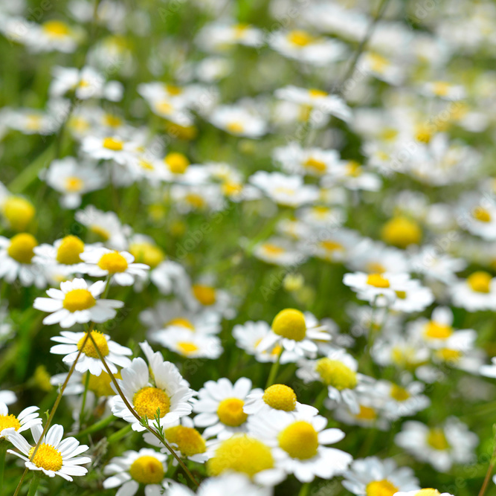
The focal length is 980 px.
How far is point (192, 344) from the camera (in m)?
0.24
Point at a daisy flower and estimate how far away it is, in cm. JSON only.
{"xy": [301, 443], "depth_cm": 17.8}
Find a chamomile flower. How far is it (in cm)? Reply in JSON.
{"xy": [76, 304], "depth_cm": 19.6}
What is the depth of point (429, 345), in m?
0.26
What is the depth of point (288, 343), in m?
0.21
